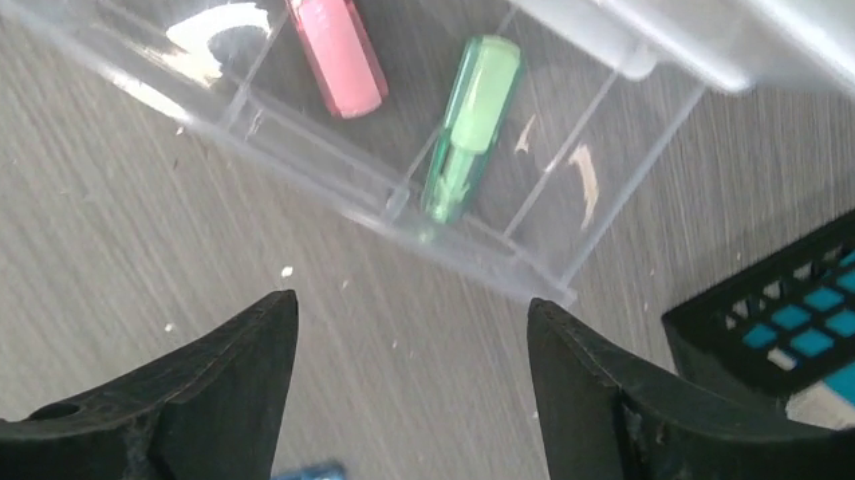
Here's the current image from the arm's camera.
Would translating the pink marker at [327, 22] in the image's +x direction increase its horizontal distance from the gripper? True or false? false
With the green marker at [485, 75] as the goal, is the required motion of the pink marker at [327, 22] to the left or to the right in the image? right
Would the gripper's fingertips be past the pink marker at [327, 22] after a 6 cm push forward? True or false? false
